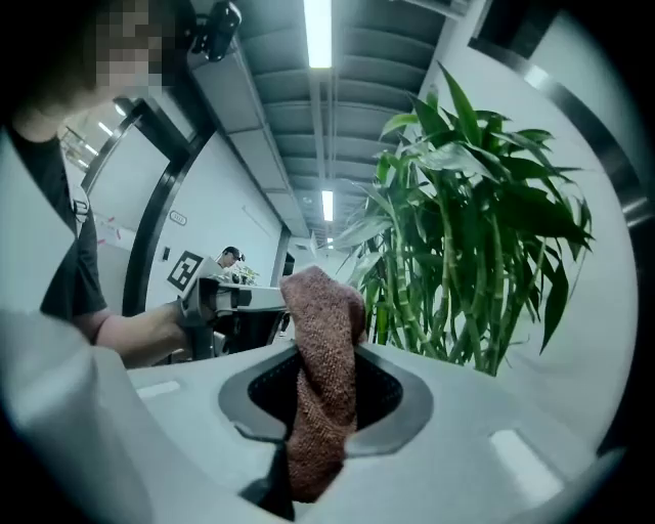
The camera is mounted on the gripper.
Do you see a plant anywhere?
Yes

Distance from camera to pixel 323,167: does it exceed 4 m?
No

